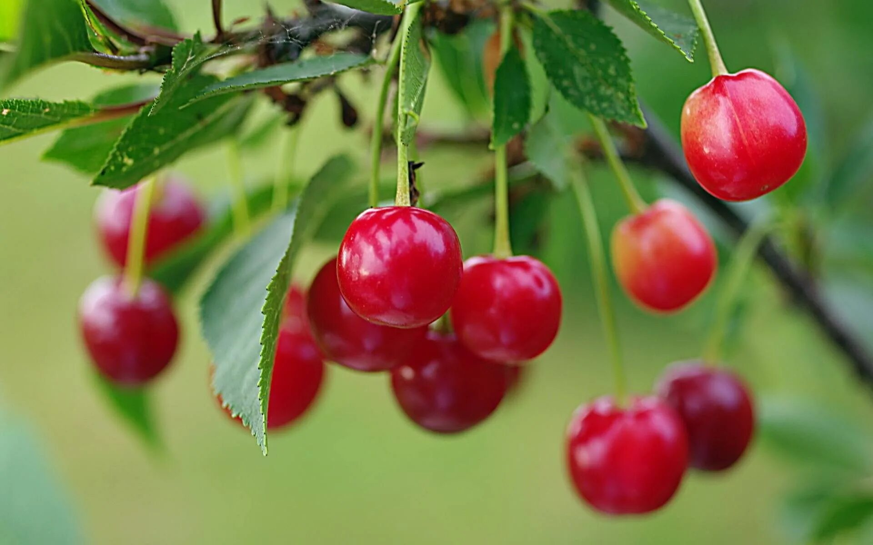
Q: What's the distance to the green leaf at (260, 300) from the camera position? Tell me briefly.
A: Looks like 8.0 in.
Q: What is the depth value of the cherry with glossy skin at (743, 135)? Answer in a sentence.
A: Its depth is about 6.6 in.
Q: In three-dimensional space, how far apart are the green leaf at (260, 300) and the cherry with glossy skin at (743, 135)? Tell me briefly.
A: About 3.1 in apart.
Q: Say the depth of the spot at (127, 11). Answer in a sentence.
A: It's about 8.4 in away.
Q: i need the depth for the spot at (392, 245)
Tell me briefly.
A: Approximately 6.7 in.
